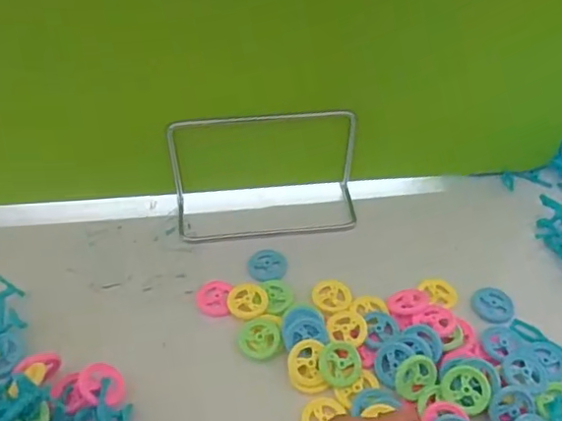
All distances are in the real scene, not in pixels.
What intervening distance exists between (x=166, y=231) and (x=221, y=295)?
86mm

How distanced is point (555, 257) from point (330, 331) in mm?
203

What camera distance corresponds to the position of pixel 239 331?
402 mm

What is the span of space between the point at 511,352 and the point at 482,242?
0.119 m

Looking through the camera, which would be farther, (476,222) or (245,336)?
(476,222)

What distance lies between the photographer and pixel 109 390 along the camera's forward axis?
14.02 inches

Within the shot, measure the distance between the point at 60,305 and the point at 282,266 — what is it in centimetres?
16.9

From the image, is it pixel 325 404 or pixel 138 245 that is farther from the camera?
pixel 138 245

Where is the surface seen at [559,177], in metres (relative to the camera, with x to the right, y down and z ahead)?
(0.254, -0.030, 0.519)

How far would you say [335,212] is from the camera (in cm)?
49.0

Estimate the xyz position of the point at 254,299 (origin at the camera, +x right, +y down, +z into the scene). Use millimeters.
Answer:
(-20, 66, 420)

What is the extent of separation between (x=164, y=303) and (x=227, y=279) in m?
0.053

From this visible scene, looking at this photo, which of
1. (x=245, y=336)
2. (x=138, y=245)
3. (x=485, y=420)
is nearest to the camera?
(x=485, y=420)

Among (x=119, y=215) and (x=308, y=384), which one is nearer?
(x=308, y=384)

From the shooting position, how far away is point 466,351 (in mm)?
391

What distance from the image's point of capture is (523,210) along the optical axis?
19.38 inches

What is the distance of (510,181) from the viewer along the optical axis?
1.688 ft

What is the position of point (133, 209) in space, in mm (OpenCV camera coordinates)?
(-128, -1, 491)

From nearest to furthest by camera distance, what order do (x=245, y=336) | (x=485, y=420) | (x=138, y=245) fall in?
(x=485, y=420)
(x=245, y=336)
(x=138, y=245)

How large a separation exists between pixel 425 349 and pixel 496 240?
0.149 m

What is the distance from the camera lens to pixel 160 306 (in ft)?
1.381

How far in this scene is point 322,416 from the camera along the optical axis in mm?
365

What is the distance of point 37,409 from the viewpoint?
12.82 inches
